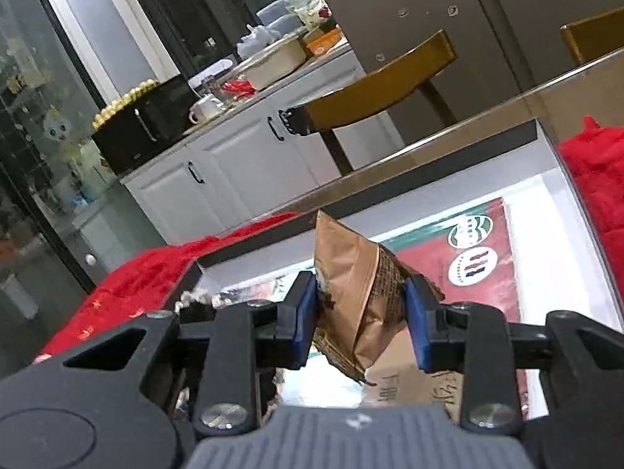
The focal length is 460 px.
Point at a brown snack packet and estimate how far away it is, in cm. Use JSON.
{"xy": [360, 277], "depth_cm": 13.4}
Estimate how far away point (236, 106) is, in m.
1.860
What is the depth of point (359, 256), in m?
0.141
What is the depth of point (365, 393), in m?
0.214
